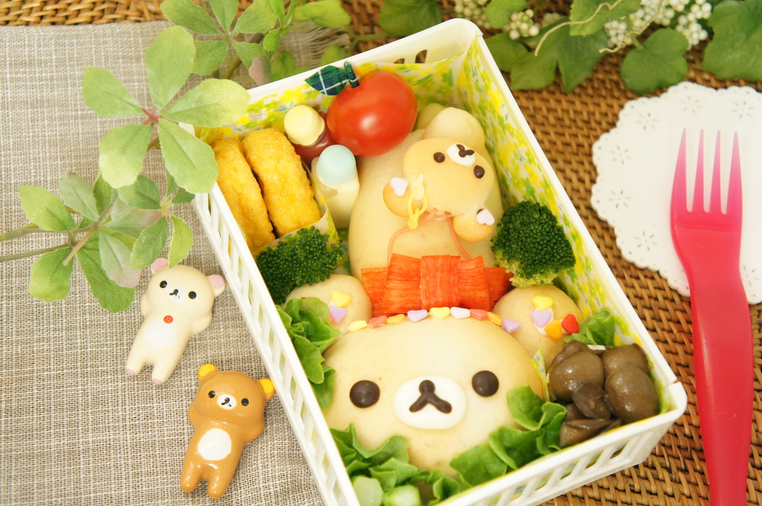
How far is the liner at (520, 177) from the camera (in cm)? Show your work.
Endpoints: (251, 91), (670, 394)
Real span ≈ 18.5 cm
Span in pixels = √((670 − 251)² + (394 − 91)²) = 517 px
Focal length ≈ 1330 px
Distance from the camera = focal length × real span ÷ span in pixels = 1330 × 18.5 ÷ 517 = 47.6 cm
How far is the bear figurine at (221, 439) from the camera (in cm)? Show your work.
Endpoints: (242, 372), (210, 496)
Real span ≈ 4.5 cm
Span in pixels = √((242 − 210)² + (496 − 372)²) = 128 px
Distance from the camera = focal length × real span ÷ span in pixels = 1330 × 4.5 ÷ 128 = 46.8 cm
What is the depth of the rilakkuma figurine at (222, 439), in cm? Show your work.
Endpoints: (240, 372), (209, 495)
Real span ≈ 4.5 cm
Span in pixels = √((240 − 209)² + (495 − 372)²) = 127 px
Distance from the camera = focal length × real span ÷ span in pixels = 1330 × 4.5 ÷ 127 = 47.1 cm
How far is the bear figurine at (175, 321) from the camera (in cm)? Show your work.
Endpoints: (191, 266), (155, 384)
Real span ≈ 4.5 cm
Span in pixels = √((191 − 155)² + (384 − 266)²) = 123 px
Distance from the camera = focal length × real span ÷ span in pixels = 1330 × 4.5 ÷ 123 = 48.7 cm
